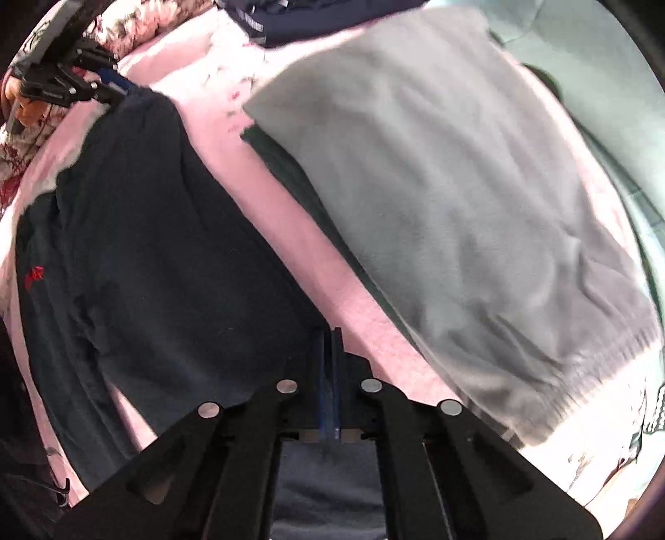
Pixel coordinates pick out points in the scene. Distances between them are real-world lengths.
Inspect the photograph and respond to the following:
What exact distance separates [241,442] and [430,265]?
0.098 meters

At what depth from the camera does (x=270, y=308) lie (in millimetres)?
126

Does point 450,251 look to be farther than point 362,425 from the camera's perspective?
Yes

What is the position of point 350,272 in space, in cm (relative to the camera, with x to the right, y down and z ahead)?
(1.0, -0.1, 13.3)

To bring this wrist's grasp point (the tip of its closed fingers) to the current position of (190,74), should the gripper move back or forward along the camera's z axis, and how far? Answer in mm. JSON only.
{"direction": "forward", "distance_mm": 25}

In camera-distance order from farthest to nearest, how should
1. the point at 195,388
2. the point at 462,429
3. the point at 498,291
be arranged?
the point at 195,388, the point at 498,291, the point at 462,429

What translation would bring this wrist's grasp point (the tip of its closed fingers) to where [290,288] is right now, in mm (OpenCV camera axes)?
(-21, -30, -1)

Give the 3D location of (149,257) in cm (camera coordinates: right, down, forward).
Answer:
(-10.9, -1.0, 12.7)

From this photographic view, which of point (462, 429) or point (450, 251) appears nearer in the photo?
point (462, 429)

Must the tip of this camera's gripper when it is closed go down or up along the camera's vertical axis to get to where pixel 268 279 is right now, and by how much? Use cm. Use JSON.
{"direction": "up", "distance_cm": 3.4}

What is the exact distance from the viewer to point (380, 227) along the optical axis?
0.111m

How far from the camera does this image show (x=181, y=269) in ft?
0.416

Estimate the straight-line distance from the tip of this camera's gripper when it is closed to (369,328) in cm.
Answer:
2.1

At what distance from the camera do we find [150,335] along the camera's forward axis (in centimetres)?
12.4

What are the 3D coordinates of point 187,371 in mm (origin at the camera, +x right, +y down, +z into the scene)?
(-82, 56, 123)

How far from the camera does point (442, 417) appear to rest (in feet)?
0.212

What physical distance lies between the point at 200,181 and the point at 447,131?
0.139 meters

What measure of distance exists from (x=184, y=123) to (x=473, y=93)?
0.200m

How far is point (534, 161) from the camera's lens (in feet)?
0.335

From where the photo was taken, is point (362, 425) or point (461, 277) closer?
point (362, 425)

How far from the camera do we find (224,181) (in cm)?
14.0

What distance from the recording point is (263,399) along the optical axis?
72 mm

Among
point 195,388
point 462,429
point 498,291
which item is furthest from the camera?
point 195,388

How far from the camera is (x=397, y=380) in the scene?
0.130m

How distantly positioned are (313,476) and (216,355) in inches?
3.89

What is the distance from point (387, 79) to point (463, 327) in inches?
5.14

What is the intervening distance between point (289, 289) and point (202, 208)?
0.228 feet
